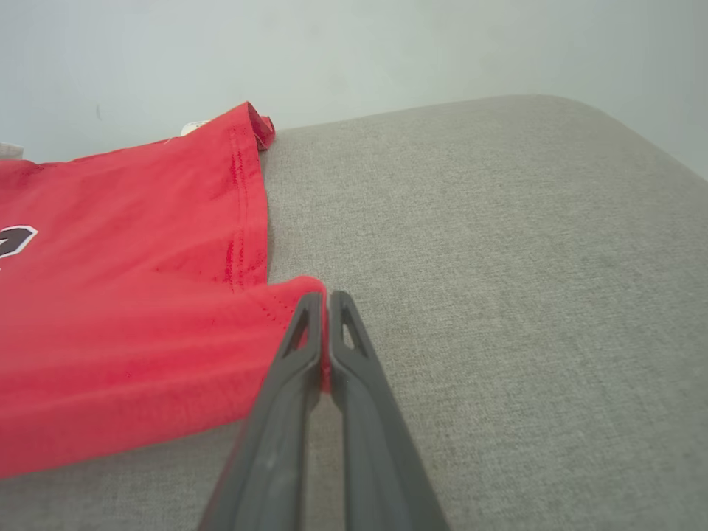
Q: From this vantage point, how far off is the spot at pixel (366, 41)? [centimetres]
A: 43.6 cm
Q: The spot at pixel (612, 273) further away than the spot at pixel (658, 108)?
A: no
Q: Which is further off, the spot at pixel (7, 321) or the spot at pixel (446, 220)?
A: the spot at pixel (446, 220)
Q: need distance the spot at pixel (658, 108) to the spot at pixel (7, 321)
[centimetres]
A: 79.5 cm
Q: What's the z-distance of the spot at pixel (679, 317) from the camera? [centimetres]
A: 16.4 cm
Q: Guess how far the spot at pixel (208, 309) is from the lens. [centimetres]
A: 14.5 cm
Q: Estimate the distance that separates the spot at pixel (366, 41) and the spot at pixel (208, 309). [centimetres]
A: 41.8 cm
